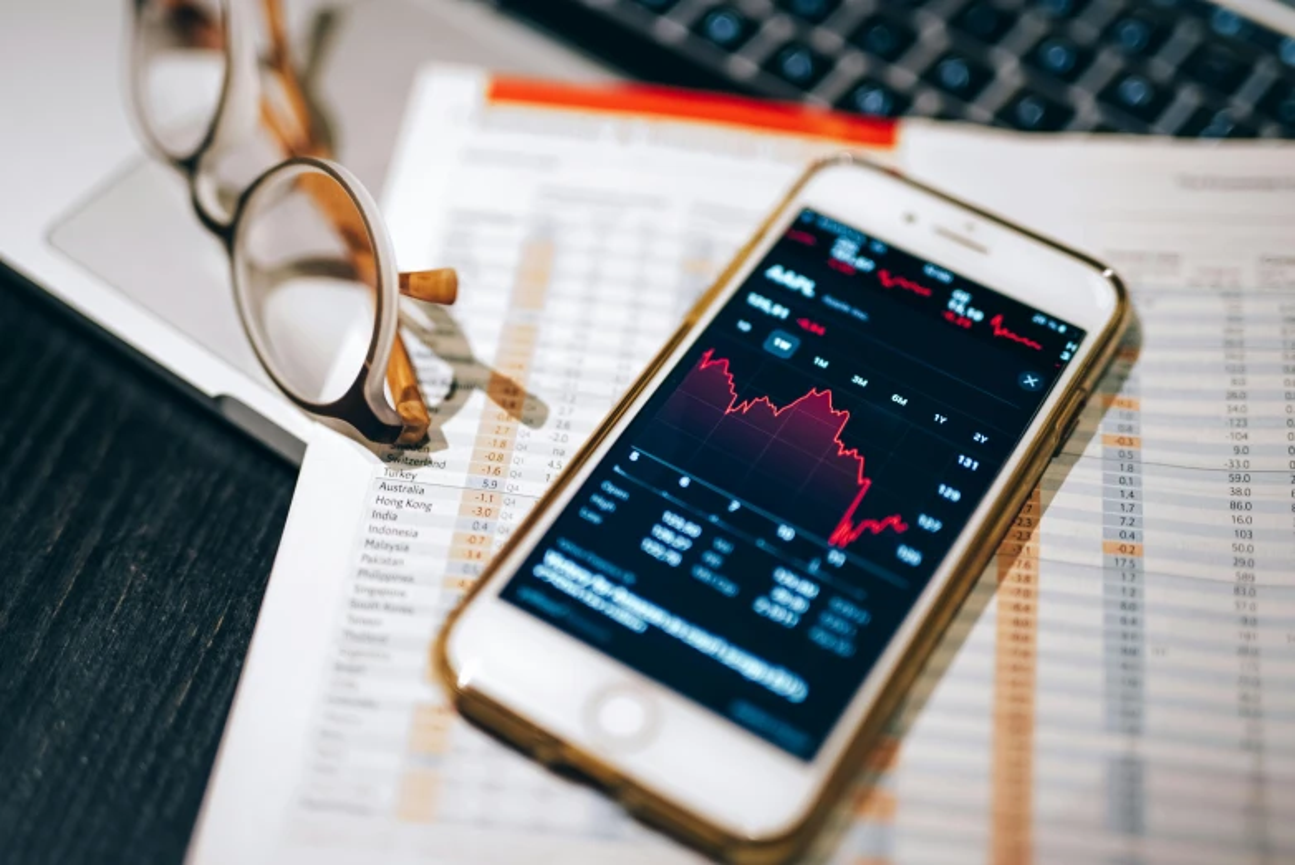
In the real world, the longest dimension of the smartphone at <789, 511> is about 13 centimeters.
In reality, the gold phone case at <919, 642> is 7 centimeters wide.
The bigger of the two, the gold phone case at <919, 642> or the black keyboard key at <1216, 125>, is the gold phone case.
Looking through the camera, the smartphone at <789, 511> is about 30 centimeters away.
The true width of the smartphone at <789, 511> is 8 centimeters.
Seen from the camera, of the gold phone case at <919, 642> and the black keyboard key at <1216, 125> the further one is the black keyboard key.
